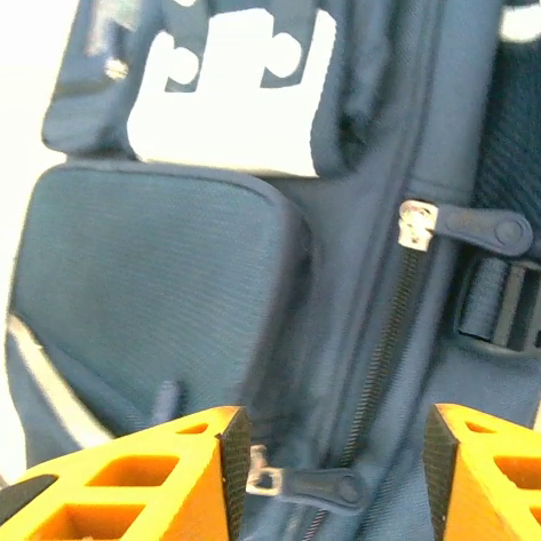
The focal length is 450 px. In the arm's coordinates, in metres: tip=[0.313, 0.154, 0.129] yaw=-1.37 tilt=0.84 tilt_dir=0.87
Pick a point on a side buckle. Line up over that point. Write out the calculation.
Side buckle: pixel (518, 315)
Where the gripper would land: (463, 389)
Offset right in the picture ≈ 0.021 m
Offset up in the picture ≈ 0.024 m
Picture right, in the arm's axes = (cos(yaw), sin(yaw)) = (cos(-1.37), sin(-1.37)) = (0.199, -0.980)
Picture up, in the arm's axes = (-sin(yaw), cos(yaw)) = (0.980, 0.199)
Move = offset right × picture right + offset up × picture up = 0.021 × (0.199, -0.980) + 0.024 × (0.980, 0.199) = (0.028, -0.016) m
New position = tip + move = (0.313, 0.154) + (0.028, -0.016) = (0.341, 0.138) m
Length of the move = √(0.028² + (-0.016)²) = 0.032 m
Lined up to begin with (within 0.02 m)? 0.032 ≥ 0.02, so no
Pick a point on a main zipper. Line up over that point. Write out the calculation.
Main zipper: pixel (389, 325)
Where the gripper would land: (463, 389)
Offset right in the picture ≈ -0.015 m
Offset up in the picture ≈ 0.021 m
Picture right, in the arm's axes = (cos(yaw), sin(yaw)) = (cos(-1.37), sin(-1.37)) = (0.199, -0.980)
Picture up, in the arm's axes = (-sin(yaw), cos(yaw)) = (0.980, 0.199)
Move = offset right × picture right + offset up × picture up = -0.015 × (0.199, -0.980) + 0.021 × (0.980, 0.199) = (0.018, 0.019) m
New position = tip + move = (0.313, 0.154) + (0.018, 0.019) = (0.331, 0.173) m
Length of the move = √(0.018² + 0.019²) = 0.026 m
Lined up to begin with (within 0.02 m)? 0.026 ≥ 0.02, so no
